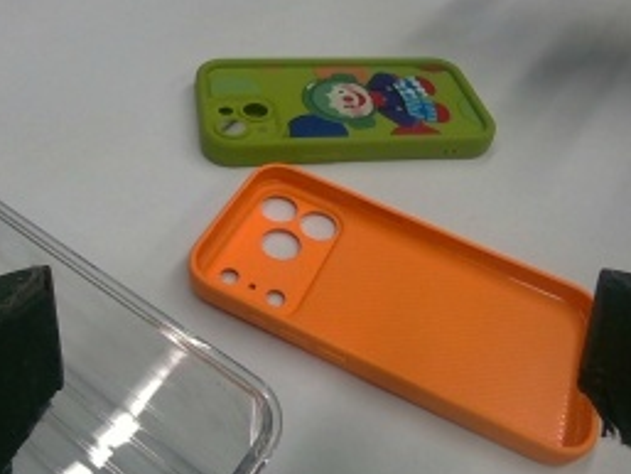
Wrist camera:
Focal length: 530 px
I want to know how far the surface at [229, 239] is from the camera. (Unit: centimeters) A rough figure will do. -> 22
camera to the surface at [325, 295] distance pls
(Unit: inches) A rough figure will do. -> 8
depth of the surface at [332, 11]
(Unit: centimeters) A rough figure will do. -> 37
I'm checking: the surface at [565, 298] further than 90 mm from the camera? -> yes
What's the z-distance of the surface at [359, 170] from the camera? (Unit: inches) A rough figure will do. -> 10
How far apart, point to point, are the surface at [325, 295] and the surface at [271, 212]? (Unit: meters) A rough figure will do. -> 0.05
